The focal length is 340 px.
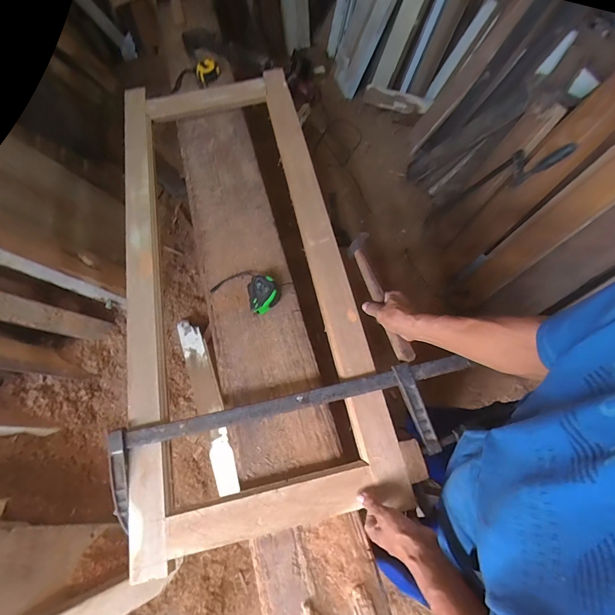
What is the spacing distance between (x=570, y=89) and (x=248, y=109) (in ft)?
6.031

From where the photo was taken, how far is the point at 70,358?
3.412ft

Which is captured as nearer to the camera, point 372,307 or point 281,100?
point 372,307

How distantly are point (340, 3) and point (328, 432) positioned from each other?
5.604ft

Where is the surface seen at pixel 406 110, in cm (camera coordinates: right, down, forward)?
(58.5, -116.1, 203.0)

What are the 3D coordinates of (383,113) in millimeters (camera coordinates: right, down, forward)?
(440, -1122, 1985)

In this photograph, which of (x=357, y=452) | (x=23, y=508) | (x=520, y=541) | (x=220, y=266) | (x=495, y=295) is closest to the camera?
(x=520, y=541)

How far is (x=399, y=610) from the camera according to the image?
104.5cm

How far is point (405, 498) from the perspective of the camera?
1.900 ft

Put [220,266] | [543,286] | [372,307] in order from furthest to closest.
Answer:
1. [543,286]
2. [220,266]
3. [372,307]

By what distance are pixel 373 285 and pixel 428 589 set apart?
491 mm

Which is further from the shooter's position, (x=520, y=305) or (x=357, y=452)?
(x=520, y=305)

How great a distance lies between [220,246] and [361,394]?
0.473m

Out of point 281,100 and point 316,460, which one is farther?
point 281,100

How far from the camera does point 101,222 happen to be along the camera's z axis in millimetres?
1171

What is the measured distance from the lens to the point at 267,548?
0.586 m

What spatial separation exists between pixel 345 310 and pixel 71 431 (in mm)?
924

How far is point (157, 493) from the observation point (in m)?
0.597

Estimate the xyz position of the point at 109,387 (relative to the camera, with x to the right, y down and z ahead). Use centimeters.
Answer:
(-64.6, 26.0, 112.4)

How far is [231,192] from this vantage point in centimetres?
87.6

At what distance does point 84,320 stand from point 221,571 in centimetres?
88.0

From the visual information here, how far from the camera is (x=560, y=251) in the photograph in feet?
4.001

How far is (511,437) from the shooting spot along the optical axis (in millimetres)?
383
